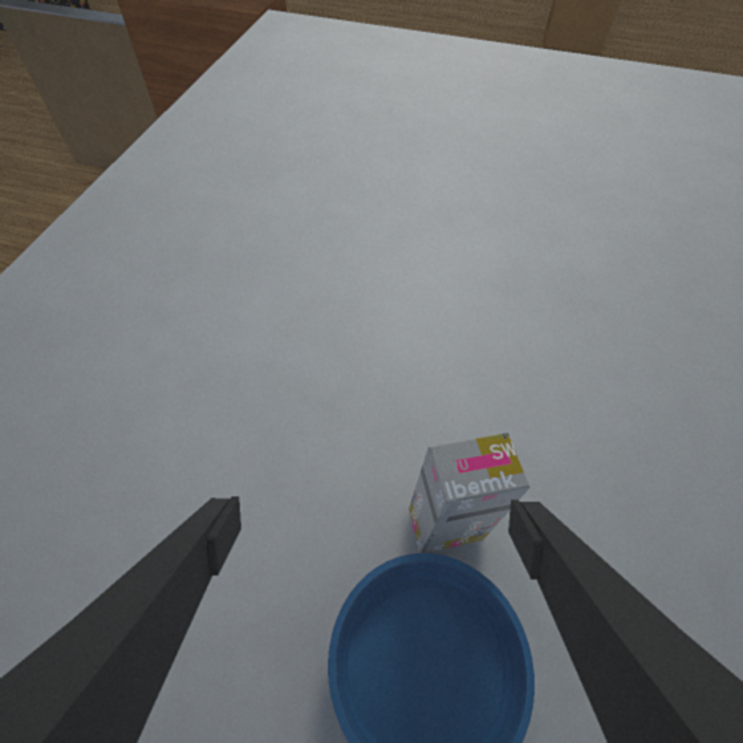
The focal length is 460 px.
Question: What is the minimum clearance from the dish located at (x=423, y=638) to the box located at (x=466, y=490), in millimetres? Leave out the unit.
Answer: 5

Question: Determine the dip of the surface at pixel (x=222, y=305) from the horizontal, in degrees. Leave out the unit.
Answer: 0

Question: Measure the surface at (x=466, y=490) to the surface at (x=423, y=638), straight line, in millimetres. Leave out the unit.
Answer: 92

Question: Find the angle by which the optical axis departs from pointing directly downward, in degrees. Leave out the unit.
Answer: 34

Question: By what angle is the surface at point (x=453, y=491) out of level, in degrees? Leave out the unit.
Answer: 0

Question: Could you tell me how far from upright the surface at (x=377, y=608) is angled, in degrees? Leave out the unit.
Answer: 89

